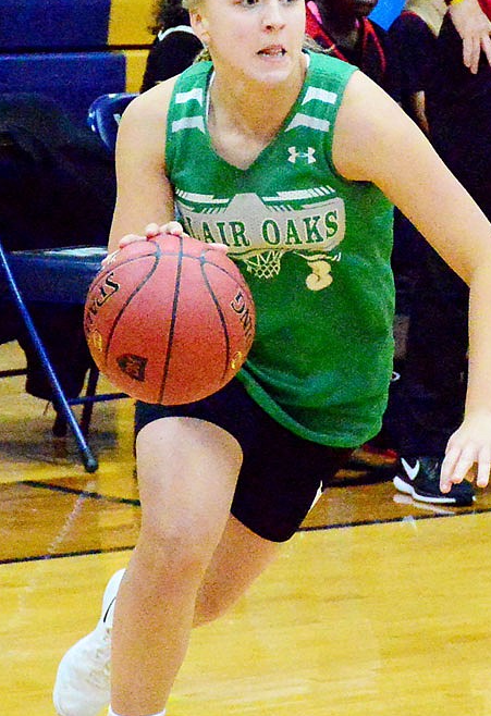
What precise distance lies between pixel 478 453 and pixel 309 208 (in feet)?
2.52

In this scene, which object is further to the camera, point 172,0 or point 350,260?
point 172,0

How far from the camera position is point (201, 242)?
4.80m

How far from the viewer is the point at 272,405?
4965 millimetres

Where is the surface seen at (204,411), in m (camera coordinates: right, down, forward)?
(-0.07, 0.09, 4.86)

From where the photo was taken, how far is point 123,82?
44.0 feet

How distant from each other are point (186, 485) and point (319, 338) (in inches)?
19.9

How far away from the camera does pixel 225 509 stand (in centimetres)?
468

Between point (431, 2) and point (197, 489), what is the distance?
5921mm

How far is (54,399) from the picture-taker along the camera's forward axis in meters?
9.86

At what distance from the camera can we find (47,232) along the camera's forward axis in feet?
33.4

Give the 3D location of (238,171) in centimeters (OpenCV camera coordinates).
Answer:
(-1, -30, 480)

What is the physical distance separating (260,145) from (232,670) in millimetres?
1703

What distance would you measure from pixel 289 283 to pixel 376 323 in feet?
0.72

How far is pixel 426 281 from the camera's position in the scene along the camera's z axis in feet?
28.3

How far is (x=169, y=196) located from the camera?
494cm

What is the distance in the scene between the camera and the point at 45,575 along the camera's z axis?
745 cm

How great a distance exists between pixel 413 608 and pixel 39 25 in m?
6.56

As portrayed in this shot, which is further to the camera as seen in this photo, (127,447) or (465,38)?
(127,447)

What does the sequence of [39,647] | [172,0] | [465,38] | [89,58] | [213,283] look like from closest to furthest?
[213,283]
[39,647]
[465,38]
[172,0]
[89,58]

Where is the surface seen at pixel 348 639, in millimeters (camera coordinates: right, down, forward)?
(226, 614, 6577)

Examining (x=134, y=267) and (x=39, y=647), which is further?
(x=39, y=647)

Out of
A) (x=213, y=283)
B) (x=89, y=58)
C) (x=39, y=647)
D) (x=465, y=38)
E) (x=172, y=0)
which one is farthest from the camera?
(x=89, y=58)
